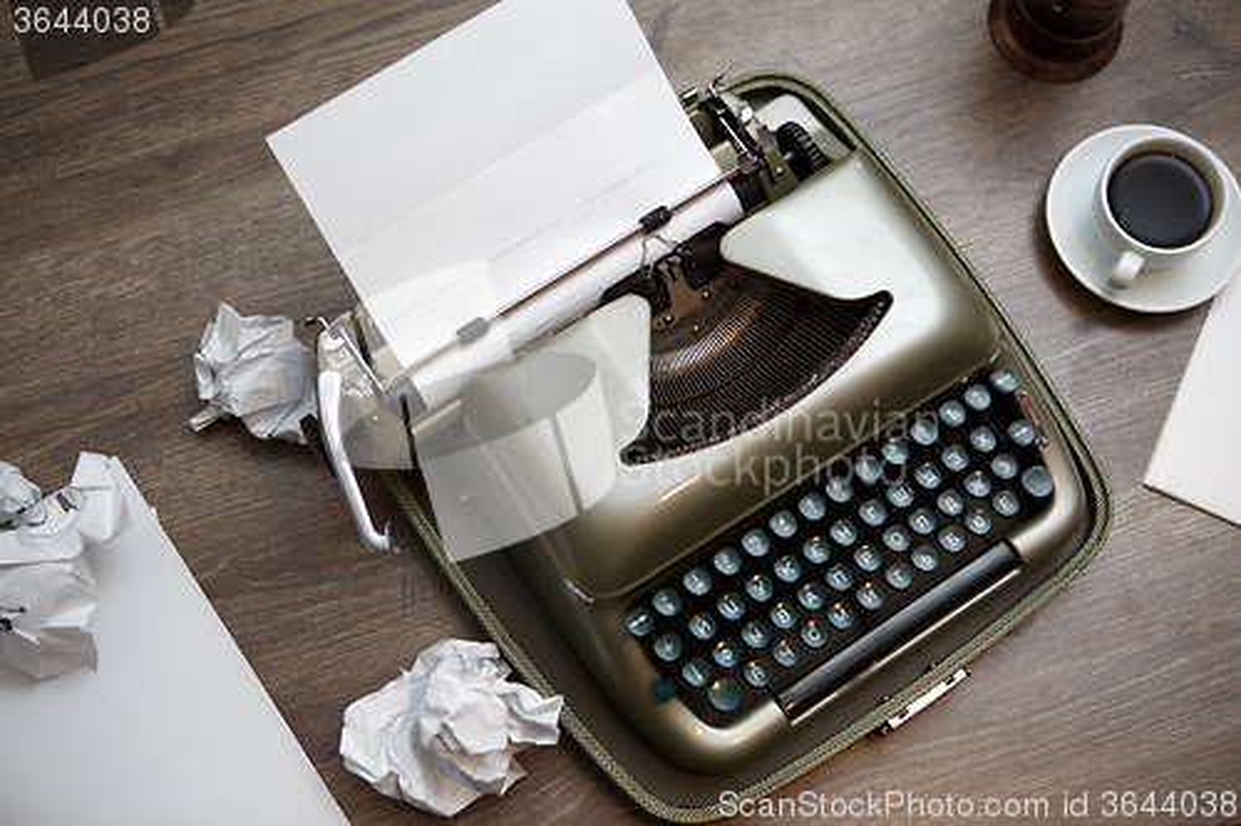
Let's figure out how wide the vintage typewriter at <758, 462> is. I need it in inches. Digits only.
12.8
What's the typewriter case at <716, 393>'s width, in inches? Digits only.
13.1
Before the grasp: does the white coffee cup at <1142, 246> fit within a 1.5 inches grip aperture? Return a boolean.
False
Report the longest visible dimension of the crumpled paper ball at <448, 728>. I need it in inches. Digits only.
4.8
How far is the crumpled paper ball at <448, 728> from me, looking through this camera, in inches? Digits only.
28.3
